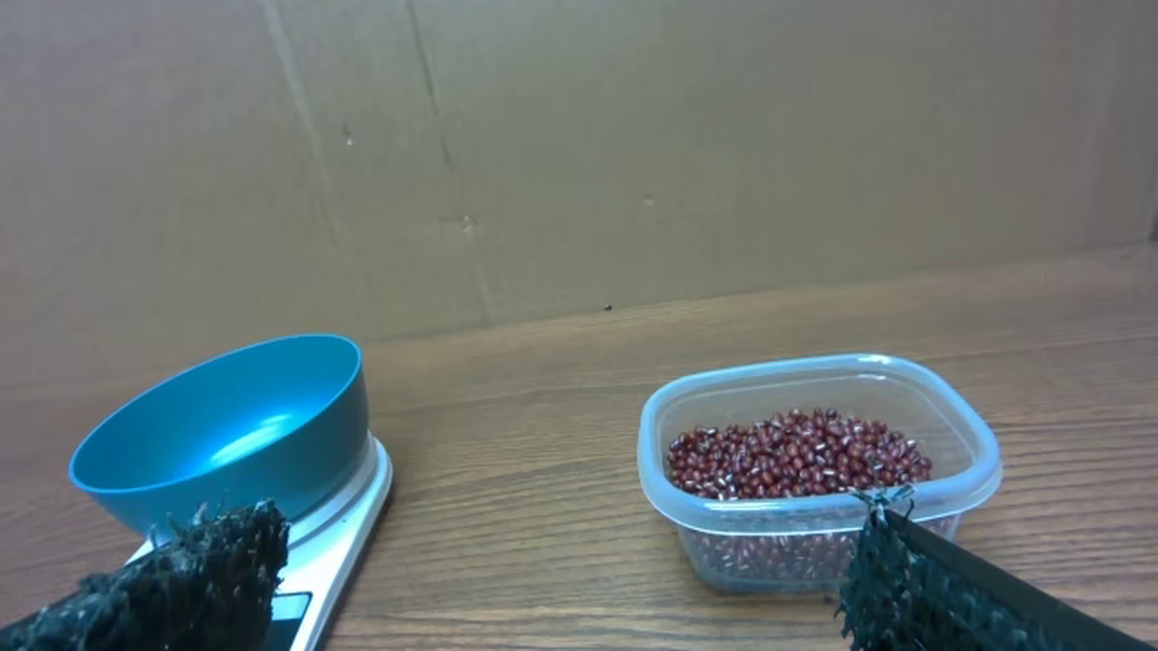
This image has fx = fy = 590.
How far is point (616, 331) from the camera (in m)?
0.586
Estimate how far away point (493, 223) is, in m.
0.612
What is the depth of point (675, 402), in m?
0.335
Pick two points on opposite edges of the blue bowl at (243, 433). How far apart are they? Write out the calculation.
Actual span ~ 16.5 cm
Opposite edges: (74, 454), (365, 418)
Span in the image = sqrt((365 - 74)**2 + (454 - 418)**2) = 293 px
